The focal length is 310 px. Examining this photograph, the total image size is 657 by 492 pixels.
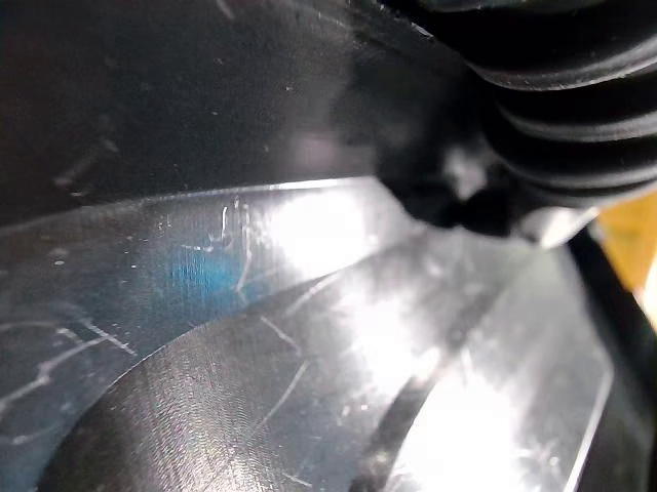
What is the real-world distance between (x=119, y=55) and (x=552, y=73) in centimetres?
8.3

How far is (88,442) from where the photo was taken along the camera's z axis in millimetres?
95

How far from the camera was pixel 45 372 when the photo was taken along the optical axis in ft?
0.315

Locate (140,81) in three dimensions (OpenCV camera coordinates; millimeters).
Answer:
(-54, -47, 85)

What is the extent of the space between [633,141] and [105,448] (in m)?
0.167

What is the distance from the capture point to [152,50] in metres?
0.060

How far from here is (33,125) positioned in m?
0.094

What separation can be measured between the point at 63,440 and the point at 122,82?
106 mm

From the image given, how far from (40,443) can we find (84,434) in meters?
0.011

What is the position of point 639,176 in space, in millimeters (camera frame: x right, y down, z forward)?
(74, -19, 77)

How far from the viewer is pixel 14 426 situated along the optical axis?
0.088m

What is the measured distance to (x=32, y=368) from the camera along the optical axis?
95mm

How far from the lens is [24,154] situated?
0.095m

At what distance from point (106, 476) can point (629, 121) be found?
16.1 centimetres

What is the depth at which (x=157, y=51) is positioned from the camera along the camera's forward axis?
0.200ft

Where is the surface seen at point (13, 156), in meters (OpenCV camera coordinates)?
(-0.097, -0.030, 0.093)

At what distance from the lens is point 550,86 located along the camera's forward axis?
63mm

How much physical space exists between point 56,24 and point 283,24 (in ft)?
0.116
